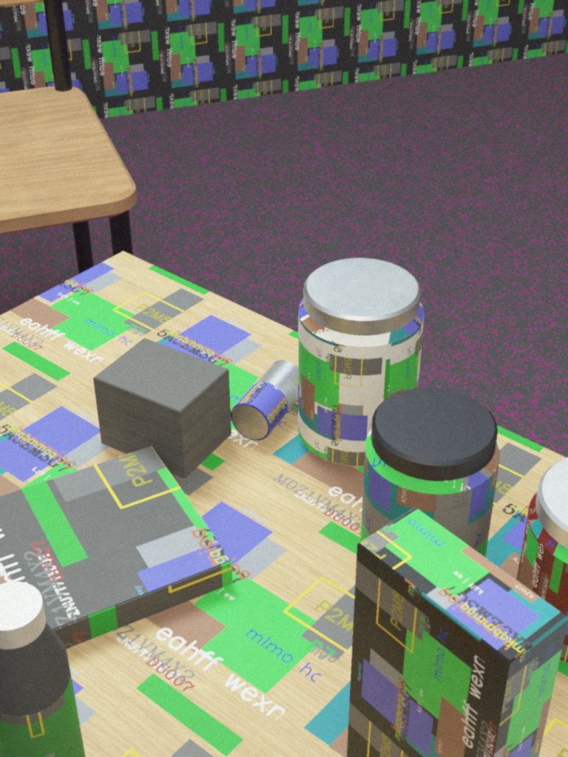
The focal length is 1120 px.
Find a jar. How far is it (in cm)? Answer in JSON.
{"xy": [354, 352], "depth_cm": 73.9}
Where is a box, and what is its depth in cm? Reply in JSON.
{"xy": [164, 405], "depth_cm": 76.4}
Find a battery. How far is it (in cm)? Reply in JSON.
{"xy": [266, 401], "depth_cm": 81.6}
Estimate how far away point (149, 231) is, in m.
2.359
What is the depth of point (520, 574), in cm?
66.6
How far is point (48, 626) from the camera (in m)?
0.542
